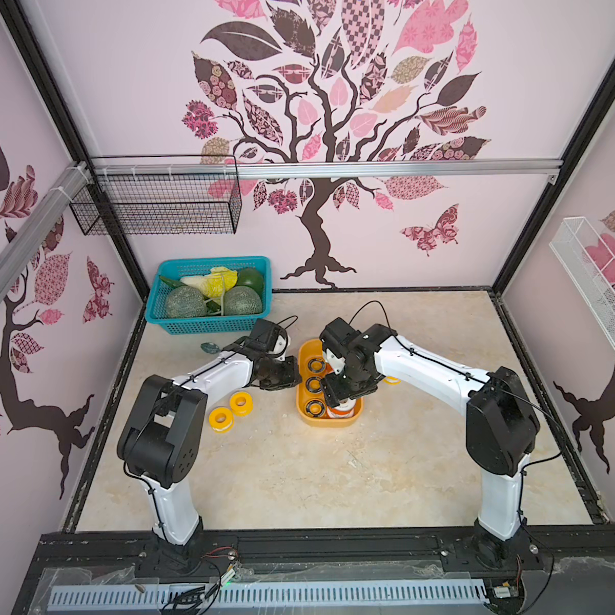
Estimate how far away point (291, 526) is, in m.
0.79
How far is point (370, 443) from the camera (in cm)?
90.7
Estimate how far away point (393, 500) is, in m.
0.83
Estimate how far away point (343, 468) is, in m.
0.87
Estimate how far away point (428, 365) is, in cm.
57.4
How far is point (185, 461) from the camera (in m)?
0.52
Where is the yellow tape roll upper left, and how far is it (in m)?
(242, 404), 0.962 m
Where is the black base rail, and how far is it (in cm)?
(126, 569), 73.4 cm
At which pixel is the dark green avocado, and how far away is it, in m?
(251, 277), 1.158 m
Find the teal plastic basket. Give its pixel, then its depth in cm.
(159, 318), 108.7 cm
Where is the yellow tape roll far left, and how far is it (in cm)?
(221, 420), 93.2 cm
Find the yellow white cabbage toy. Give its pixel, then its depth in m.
(213, 285), 1.131 m
